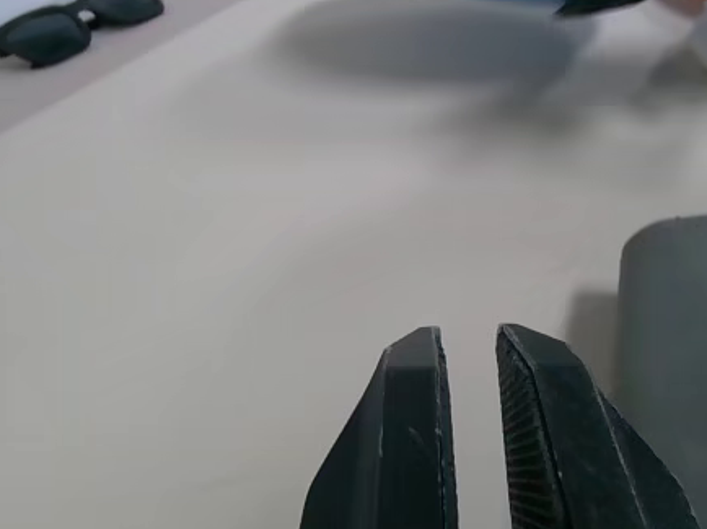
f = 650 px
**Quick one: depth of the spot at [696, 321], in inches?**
around 6.1 in

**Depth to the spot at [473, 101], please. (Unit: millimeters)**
around 333 mm

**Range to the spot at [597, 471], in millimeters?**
around 62 mm

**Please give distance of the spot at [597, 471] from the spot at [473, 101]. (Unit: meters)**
around 0.293 m

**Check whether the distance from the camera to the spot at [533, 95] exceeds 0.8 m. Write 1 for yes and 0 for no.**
0

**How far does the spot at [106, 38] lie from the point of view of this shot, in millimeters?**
around 520 mm

